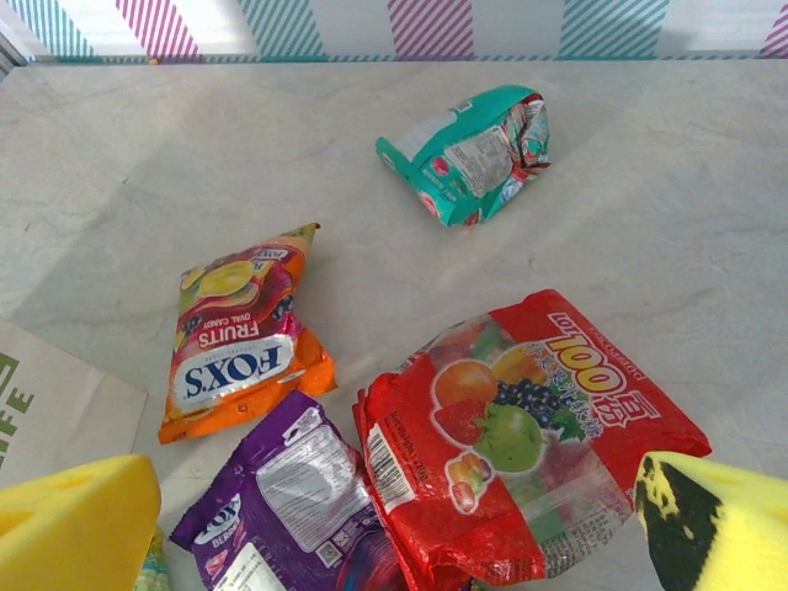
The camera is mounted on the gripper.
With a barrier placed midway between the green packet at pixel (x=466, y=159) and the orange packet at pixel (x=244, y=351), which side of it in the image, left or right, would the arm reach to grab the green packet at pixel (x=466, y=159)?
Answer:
right
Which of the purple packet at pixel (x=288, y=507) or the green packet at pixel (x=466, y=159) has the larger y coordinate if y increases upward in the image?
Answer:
the green packet
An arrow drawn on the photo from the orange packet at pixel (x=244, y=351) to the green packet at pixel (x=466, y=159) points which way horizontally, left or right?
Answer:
right
